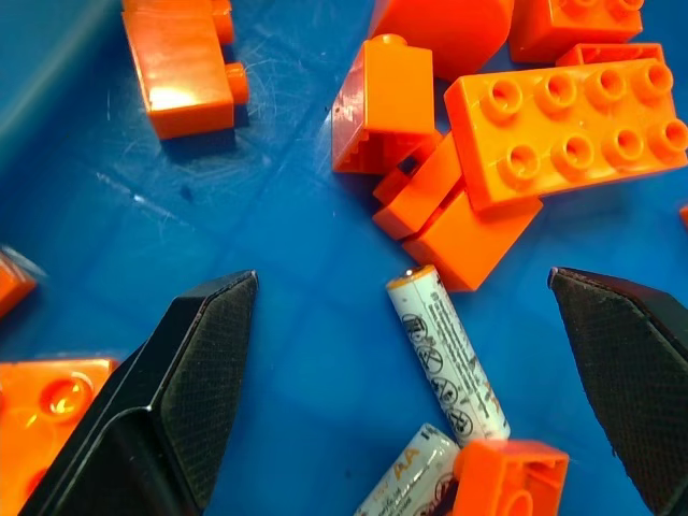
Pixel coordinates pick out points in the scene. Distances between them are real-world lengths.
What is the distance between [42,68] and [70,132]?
0.046 ft

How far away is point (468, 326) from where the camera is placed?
119 mm

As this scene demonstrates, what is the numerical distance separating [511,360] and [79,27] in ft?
0.446

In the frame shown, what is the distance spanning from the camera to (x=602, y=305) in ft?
0.269

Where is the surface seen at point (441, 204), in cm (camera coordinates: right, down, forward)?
(2.5, -1.3, 10.6)

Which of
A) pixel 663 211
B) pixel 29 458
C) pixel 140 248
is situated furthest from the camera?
pixel 663 211

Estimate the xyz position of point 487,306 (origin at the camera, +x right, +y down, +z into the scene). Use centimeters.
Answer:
(4.2, 1.4, 12.0)

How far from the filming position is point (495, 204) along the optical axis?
100 mm

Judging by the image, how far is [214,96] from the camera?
9.3 centimetres

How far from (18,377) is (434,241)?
0.091m

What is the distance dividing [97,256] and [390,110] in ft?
0.240

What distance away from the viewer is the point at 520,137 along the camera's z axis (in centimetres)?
10.1

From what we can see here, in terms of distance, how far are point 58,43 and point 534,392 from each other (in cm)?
14.7

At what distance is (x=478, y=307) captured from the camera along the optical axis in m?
0.120

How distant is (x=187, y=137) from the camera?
0.346 feet

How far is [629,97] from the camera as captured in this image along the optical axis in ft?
0.361

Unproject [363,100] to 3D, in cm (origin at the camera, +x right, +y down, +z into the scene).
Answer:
(0.5, -3.3, 8.9)

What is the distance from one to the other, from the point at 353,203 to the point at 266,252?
27 millimetres

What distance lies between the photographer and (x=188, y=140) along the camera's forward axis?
105 millimetres

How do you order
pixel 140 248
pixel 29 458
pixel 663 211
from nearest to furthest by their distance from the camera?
pixel 29 458 → pixel 140 248 → pixel 663 211

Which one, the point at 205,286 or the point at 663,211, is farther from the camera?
the point at 663,211

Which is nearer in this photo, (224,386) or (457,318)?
(224,386)
